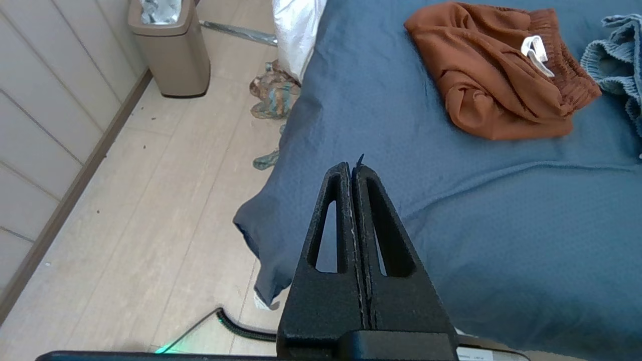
The 3D distance between the surface at x=598, y=147 and the patterned cloth at x=273, y=95 comes to 90.4 cm.
The distance separating the brown shorts at x=501, y=89 and the surface at x=61, y=94 is roughly 77.4 cm.
By my estimate, the brown shorts at x=501, y=89 are 41.0 cm from the camera.
The distance from the camera to the patterned cloth at x=273, y=95 is 111.4 cm.
By my estimate, the surface at x=193, y=134 is 102.8 cm from the camera.
